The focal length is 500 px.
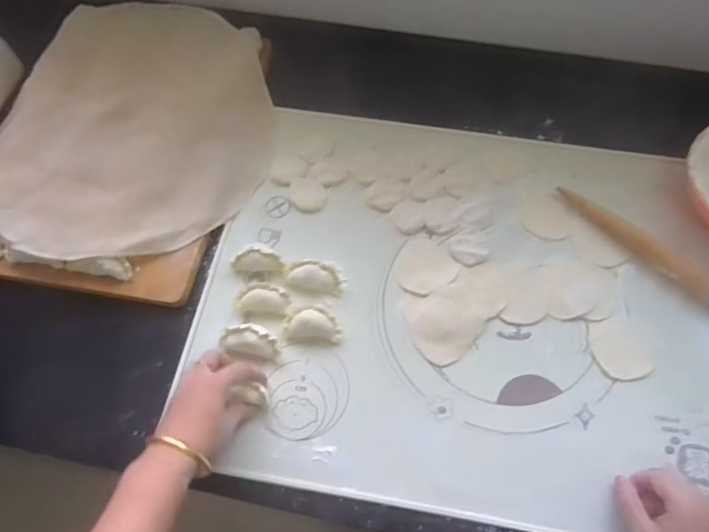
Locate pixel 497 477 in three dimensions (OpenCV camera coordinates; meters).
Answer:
(0.136, 0.202, 0.466)

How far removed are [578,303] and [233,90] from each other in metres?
0.493

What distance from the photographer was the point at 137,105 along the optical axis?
62.2 centimetres

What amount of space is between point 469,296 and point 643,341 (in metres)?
0.183

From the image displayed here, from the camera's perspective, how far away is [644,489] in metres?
0.431

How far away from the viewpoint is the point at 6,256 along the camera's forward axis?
1.851 feet

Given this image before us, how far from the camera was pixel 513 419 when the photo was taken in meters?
0.485

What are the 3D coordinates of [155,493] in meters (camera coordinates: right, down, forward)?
(-0.151, 0.174, 0.380)

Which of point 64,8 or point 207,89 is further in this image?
point 64,8

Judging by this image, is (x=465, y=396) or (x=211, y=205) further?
(x=211, y=205)

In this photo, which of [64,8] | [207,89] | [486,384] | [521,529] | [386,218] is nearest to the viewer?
[521,529]

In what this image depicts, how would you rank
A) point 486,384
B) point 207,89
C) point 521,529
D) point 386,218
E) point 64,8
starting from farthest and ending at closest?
1. point 64,8
2. point 207,89
3. point 386,218
4. point 486,384
5. point 521,529

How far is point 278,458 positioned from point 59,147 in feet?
1.432

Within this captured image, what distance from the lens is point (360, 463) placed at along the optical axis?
1.560 ft

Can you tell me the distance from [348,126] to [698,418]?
0.501m

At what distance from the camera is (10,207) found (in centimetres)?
56.0

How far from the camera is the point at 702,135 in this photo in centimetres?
53.8

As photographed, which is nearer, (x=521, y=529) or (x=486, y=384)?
(x=521, y=529)

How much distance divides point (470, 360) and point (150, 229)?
0.375 metres

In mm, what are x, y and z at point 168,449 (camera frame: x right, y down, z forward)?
(-151, 149, 407)

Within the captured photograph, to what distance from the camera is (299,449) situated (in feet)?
1.587

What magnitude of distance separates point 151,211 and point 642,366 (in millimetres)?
550

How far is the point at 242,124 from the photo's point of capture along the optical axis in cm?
63.4
